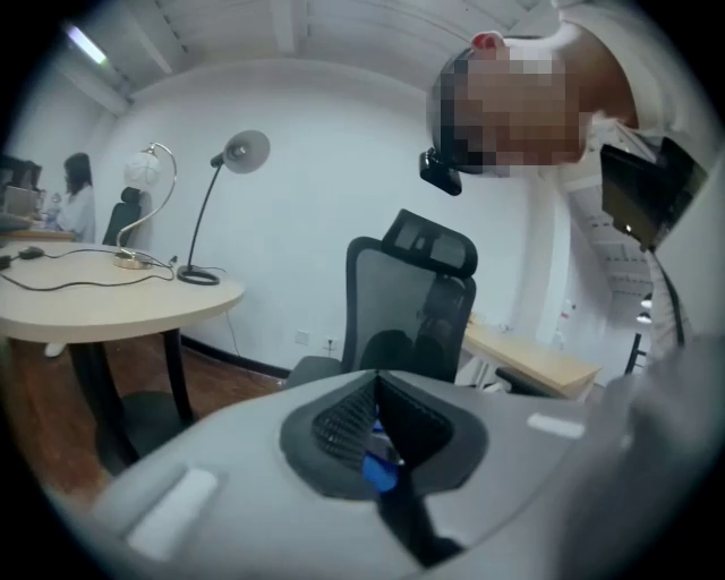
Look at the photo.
Depth of the surface at (210, 281) from the viewer (centimeters)? Digits only. 41.6
I want the one farther from the camera, the surface at (504, 206) or the surface at (303, 138). surface at (504, 206)
So how far away from us is the surface at (227, 180) in this picture (centimeters)? Digits only. 77.5
Work out how far the surface at (242, 318) is from the camera's viewpoint. Answer in centimeters. Digits only. 86.9
